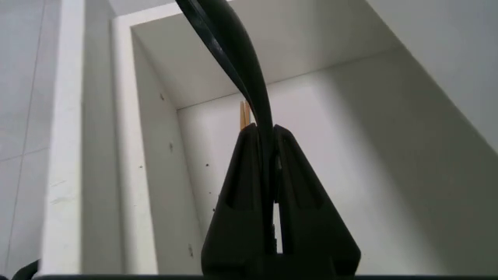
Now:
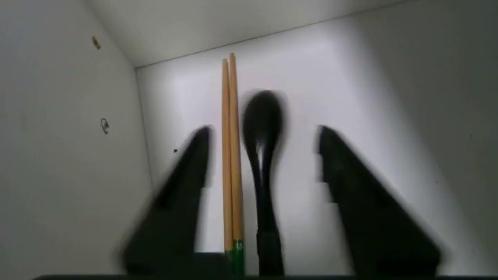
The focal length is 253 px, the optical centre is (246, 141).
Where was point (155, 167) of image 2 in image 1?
[194, 177]
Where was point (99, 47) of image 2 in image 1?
[163, 99]
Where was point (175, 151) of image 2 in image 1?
[207, 165]
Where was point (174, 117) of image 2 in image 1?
[205, 143]
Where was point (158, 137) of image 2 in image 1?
[194, 157]
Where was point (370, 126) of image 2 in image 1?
[343, 144]
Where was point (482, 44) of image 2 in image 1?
[418, 86]
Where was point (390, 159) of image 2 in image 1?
[357, 166]
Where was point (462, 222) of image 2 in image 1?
[407, 206]
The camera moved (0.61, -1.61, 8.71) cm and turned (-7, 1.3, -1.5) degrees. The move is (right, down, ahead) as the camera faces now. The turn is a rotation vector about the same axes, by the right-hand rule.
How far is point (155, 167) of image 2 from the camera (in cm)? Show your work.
In image 1: (194, 177)
Lens distortion: small
With the camera's turn undone = (194, 177) rotated by (7, -1.3, 1.5) degrees = (188, 145)
Parallax in x = 188 − 155 = 33 px
Pixels from centre = 188 − 246 = -58 px
Depth = (focal length × move right − pixels from centre × move ahead) ÷ parallax = (253 × 0.61 − (-58) × 8.71) ÷ 33 = (154.33 − (-505.18)) ÷ 33 = 659.51 ÷ 33 = 20.0 cm
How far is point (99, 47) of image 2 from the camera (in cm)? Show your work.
In image 1: (163, 99)
Lens distortion: small
With the camera's turn undone = (163, 99) rotated by (7, -1.3, 1.5) degrees = (156, 64)
Parallax in x = 156 − 99 = 57 px
Pixels from centre = 156 − 246 = -90 px
Depth = (focal length × move right − pixels from centre × move ahead) ÷ parallax = (253 × 0.61 − (-90) × 8.71) ÷ 57 = (154.33 − (-783.9)) ÷ 57 = 938.23 ÷ 57 = 16.5 cm
